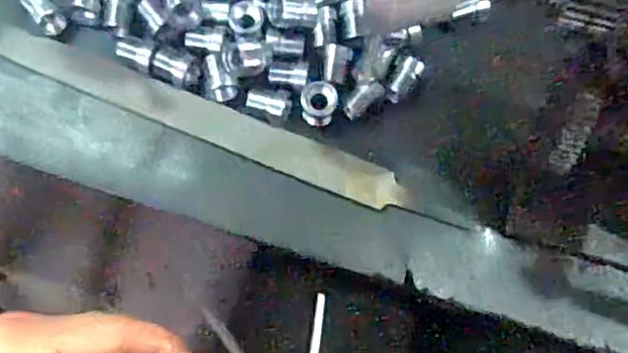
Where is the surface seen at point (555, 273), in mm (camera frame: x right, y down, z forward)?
(138, 56, 371)

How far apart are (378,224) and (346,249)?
0.075 ft

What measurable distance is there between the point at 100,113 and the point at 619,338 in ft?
1.070

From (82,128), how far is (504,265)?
0.258m

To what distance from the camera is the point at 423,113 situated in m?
0.377

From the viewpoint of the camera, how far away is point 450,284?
36.2cm

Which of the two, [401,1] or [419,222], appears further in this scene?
[419,222]

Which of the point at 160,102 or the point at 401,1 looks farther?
the point at 160,102

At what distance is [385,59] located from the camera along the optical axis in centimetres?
38.2

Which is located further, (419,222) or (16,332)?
(419,222)

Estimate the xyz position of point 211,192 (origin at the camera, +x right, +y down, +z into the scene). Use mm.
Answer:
(-61, 9, 381)

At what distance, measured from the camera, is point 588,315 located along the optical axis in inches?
14.47

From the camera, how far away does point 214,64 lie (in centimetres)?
37.6

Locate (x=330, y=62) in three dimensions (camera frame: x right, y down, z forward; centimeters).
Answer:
(1.0, -6.7, 38.2)

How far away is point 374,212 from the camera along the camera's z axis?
0.366 m

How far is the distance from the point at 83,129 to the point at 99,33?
0.060 metres

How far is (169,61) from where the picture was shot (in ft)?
1.232

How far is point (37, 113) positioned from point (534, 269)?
11.97 inches

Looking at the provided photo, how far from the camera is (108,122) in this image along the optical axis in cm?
38.4

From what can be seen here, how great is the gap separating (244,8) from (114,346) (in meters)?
0.216

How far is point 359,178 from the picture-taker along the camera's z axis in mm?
371
